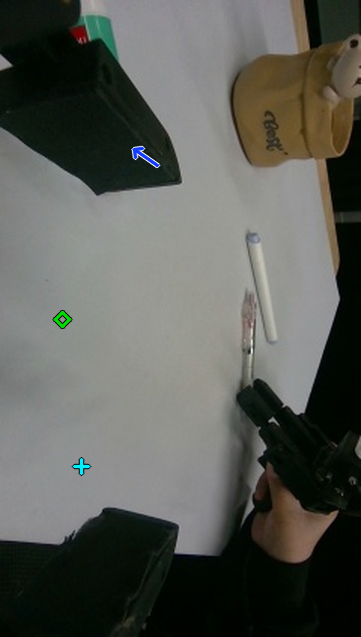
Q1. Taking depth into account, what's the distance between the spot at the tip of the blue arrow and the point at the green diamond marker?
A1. about 12 cm

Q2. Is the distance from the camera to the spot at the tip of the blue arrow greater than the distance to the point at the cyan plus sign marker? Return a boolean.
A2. false

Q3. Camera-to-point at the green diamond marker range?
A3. about 18 cm

